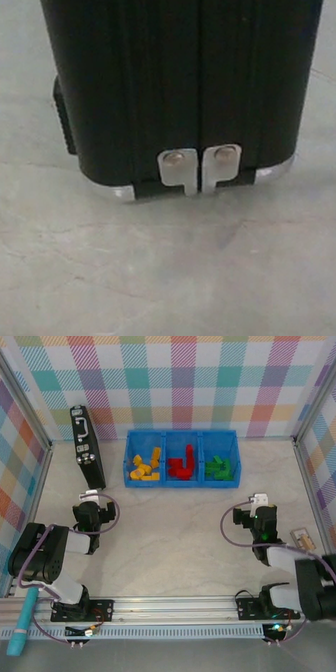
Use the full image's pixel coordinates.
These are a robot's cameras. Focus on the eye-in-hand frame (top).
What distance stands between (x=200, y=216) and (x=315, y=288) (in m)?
0.042

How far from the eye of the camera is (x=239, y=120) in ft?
0.485

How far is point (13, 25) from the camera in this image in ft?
0.847

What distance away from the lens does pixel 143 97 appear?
14.0 cm

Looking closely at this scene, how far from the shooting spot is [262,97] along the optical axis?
0.473ft

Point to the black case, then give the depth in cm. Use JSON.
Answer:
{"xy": [181, 22], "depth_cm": 12.5}

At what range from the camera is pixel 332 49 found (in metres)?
0.237

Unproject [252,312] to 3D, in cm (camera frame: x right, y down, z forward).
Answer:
(2.4, 4.1, 15.5)

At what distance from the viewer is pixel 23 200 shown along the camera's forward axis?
0.187m

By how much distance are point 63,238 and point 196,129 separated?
0.190 feet

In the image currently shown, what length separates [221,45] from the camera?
0.428 feet

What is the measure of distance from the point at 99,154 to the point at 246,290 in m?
0.057

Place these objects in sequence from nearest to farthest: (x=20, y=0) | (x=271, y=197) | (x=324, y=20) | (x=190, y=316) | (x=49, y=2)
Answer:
(x=49, y=2)
(x=190, y=316)
(x=271, y=197)
(x=324, y=20)
(x=20, y=0)

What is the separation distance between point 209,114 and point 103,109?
2.7 centimetres

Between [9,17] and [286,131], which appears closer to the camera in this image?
[286,131]

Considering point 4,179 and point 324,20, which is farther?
point 324,20

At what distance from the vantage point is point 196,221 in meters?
0.178

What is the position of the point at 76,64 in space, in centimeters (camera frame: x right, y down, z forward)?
(-2.1, -2.4, 13.4)
